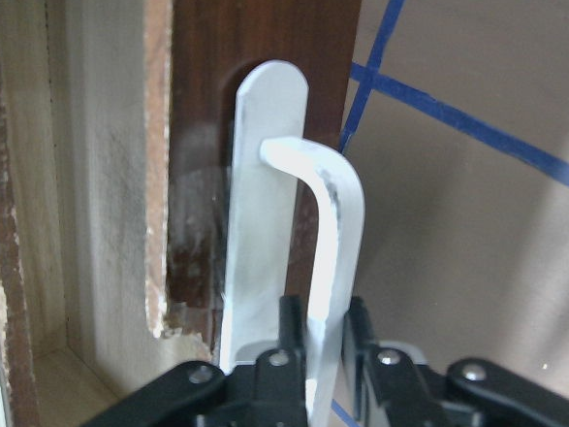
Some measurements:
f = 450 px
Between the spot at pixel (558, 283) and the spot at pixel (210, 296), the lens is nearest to the spot at pixel (210, 296).
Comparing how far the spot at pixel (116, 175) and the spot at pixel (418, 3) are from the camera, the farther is the spot at pixel (116, 175).
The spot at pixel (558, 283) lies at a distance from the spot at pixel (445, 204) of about 7.0 cm.
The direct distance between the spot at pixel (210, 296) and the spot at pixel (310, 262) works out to 4.0 cm.
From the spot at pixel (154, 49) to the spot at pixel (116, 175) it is 23.2 cm.
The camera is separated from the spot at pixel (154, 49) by 10.9 cm.
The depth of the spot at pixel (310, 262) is 16.1 cm.
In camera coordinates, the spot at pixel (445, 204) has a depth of 26.2 cm.
